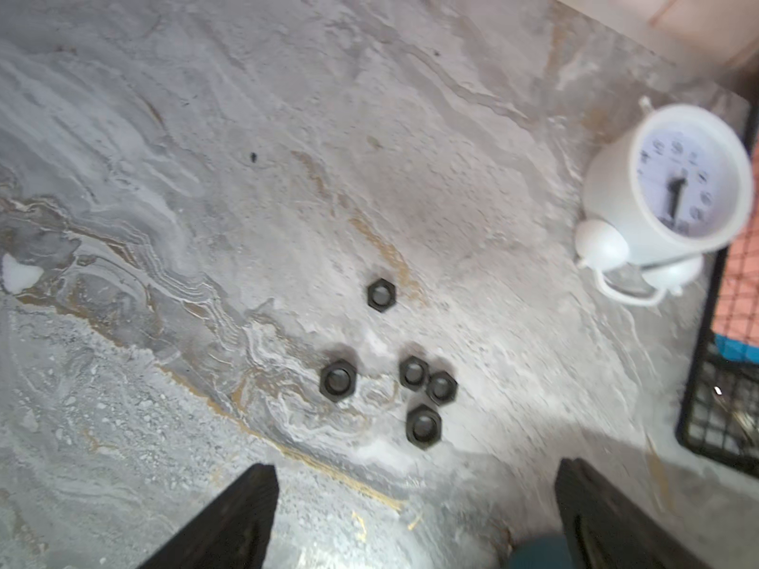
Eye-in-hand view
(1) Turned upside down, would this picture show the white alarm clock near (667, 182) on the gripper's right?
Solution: no
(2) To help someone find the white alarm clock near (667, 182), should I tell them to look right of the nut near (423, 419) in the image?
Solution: yes
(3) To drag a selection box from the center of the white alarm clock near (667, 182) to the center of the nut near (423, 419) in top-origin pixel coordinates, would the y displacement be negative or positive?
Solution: positive
